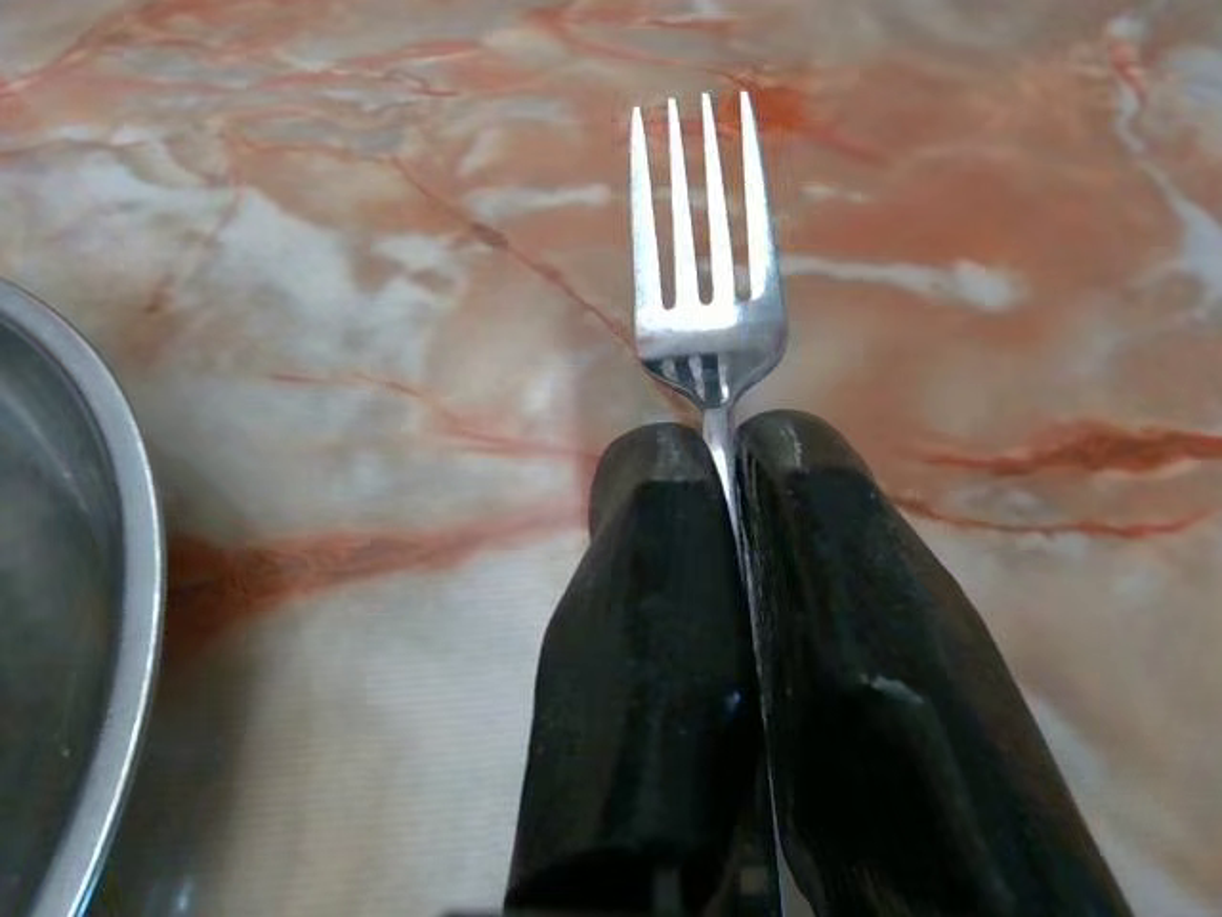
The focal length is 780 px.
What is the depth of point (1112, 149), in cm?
21.6
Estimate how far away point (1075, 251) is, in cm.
19.1
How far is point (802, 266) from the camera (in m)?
0.189
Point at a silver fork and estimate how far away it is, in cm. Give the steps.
Pixel: (711, 348)
Endpoints: (634, 316), (783, 311)
Size in the image = √((783 − 634)² + (316 − 311)²) = 149 px
True size ≈ 2.3 cm
Distance from the camera = focal length × true size ÷ size in the image = 780 × 2.3 ÷ 149 = 12.0 cm
